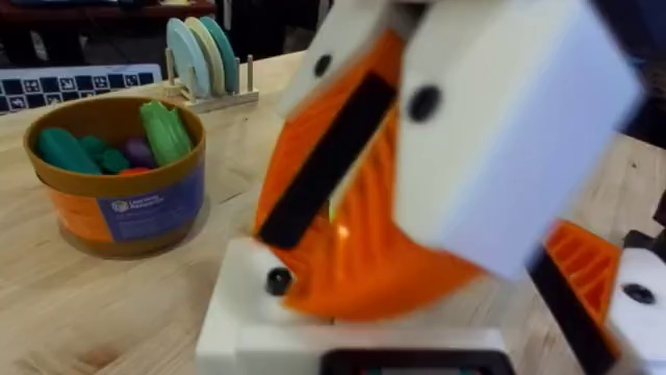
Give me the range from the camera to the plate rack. approx. 59.6 cm
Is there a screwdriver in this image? no
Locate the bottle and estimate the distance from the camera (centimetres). bottle not found
